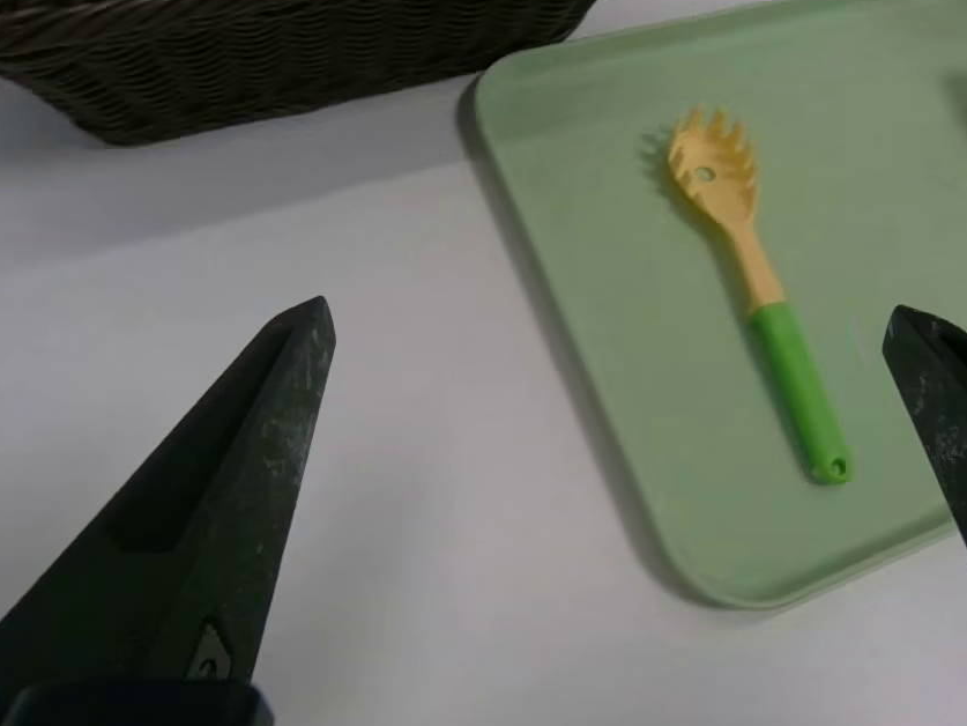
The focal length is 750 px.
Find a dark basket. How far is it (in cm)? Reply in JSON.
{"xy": [177, 29], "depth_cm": 25.0}
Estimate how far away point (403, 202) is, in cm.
32.6
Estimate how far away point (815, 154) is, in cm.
36.1
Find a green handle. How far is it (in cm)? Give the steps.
Location: (773, 318)
Edges: (768, 305), (840, 483)
Span in pixels = √((840 - 768)² + (483 - 305)²) = 192 px
True span ≈ 7.5 cm
Distance = focal length × true span / span in pixels = 750 × 7.5 / 192 = 29.3 cm
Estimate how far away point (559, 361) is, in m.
0.302
